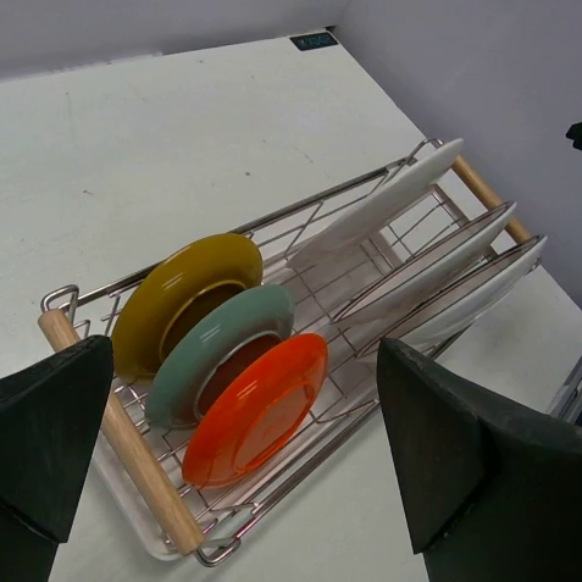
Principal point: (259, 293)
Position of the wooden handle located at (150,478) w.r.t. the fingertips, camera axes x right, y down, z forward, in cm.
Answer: (-4.9, 7.6, 8.9)
